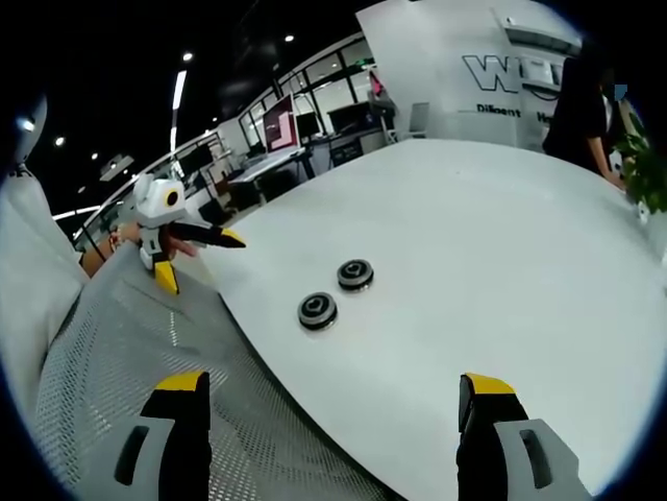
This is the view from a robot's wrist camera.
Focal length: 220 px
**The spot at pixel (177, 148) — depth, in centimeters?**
369.3

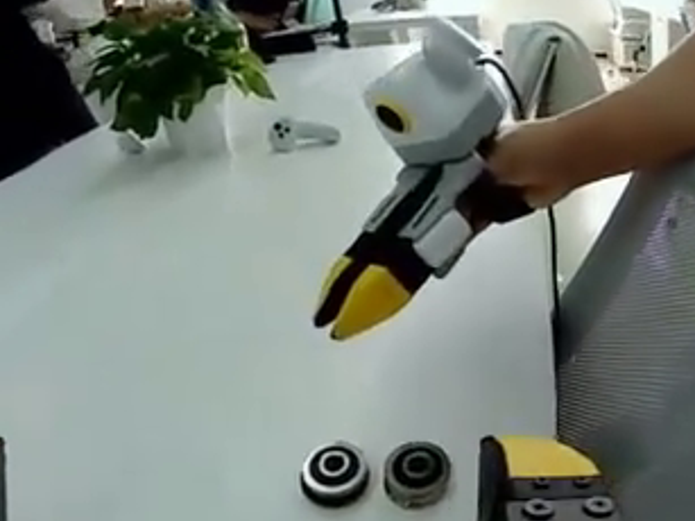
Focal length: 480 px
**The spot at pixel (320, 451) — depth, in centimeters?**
29.0

